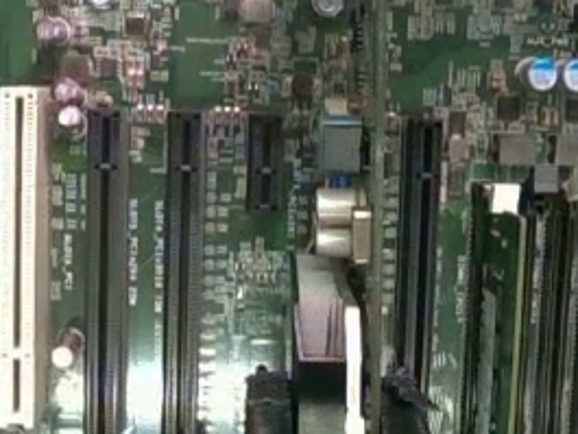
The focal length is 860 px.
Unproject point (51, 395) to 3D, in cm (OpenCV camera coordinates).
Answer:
(-6.3, 4.7, 23.2)

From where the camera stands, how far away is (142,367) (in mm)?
232

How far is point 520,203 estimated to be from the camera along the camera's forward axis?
0.716ft

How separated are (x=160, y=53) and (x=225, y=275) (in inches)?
2.40

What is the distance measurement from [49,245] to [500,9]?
0.437 ft

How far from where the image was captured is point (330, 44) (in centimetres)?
22.2

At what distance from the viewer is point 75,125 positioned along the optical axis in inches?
8.50

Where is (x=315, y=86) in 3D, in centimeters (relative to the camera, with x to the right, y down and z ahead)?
(0.7, -3.5, 22.4)

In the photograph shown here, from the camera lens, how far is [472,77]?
0.225 meters

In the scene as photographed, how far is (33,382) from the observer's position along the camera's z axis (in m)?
0.220

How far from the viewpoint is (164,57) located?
22.1cm

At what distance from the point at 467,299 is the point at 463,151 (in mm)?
40

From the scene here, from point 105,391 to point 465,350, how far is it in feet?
0.316

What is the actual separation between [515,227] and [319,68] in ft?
0.211

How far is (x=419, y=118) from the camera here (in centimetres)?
22.3

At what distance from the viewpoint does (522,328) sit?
23.4cm

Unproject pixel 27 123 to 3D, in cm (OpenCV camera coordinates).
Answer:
(-6.4, -2.3, 21.0)

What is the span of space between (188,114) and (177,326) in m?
0.056
